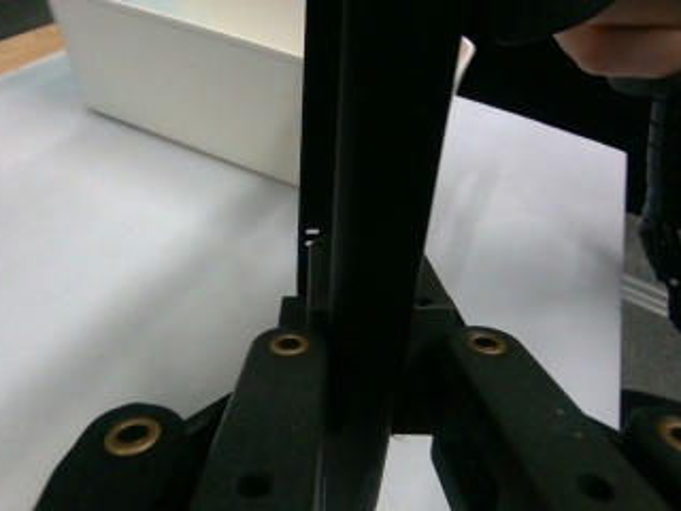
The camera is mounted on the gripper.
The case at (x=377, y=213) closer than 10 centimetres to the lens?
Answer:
yes
